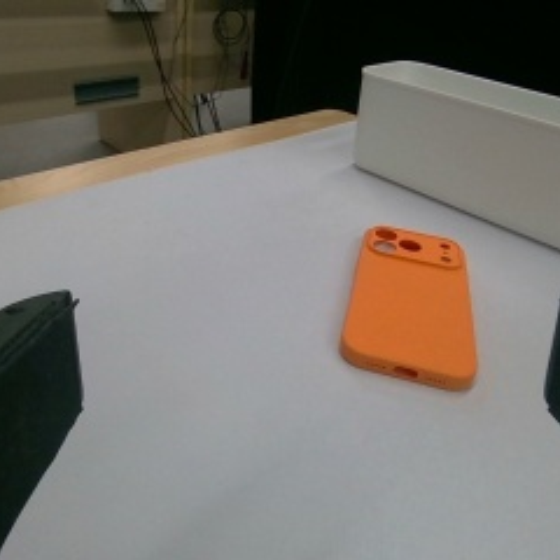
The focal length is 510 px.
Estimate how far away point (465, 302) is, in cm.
31.9
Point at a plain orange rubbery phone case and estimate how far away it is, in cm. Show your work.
Position in the image: (409, 339)
Endpoints: (353, 294), (469, 319)
Apparent size = √((469 - 353)² + (319 - 294)²) = 119 px
Real size ≈ 7.1 cm
Distance = focal length · real size / apparent size = 510 · 7.1 / 119 = 30.4 cm
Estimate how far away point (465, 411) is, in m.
0.259
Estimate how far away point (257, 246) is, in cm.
37.9
